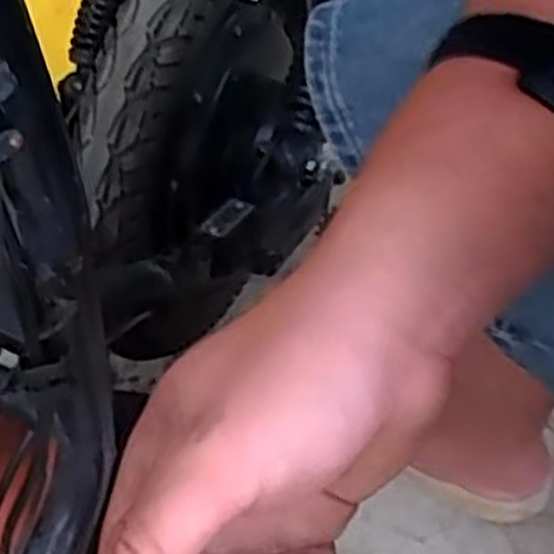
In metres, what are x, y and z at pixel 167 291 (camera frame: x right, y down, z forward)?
(-0.070, 0.009, 0.579)

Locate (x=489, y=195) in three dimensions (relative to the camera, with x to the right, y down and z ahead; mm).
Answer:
(64, -25, 285)

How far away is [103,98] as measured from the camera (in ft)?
1.90

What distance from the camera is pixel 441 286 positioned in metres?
0.28

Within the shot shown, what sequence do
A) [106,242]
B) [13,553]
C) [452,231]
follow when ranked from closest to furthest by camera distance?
[452,231], [13,553], [106,242]

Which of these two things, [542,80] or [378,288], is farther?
[542,80]

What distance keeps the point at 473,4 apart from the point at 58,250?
0.18m

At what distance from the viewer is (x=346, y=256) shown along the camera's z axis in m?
0.27

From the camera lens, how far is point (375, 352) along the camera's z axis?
0.26 meters

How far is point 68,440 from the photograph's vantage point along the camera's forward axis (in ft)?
1.56

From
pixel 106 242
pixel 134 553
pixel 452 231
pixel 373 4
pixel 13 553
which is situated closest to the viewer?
pixel 134 553

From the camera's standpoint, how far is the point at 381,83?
0.42 m

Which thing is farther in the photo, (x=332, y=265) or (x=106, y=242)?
(x=106, y=242)

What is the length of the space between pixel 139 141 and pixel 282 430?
14.53 inches

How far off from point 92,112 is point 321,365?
37.4 cm

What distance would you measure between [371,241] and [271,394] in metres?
0.06

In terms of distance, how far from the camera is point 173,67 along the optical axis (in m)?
0.59

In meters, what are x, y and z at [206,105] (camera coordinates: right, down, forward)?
(-0.052, -0.128, 0.669)

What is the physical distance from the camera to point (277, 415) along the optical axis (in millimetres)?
252

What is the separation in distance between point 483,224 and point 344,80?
164 millimetres

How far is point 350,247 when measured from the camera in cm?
27.6

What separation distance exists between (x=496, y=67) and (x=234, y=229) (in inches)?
12.76

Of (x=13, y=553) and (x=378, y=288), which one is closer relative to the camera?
(x=378, y=288)
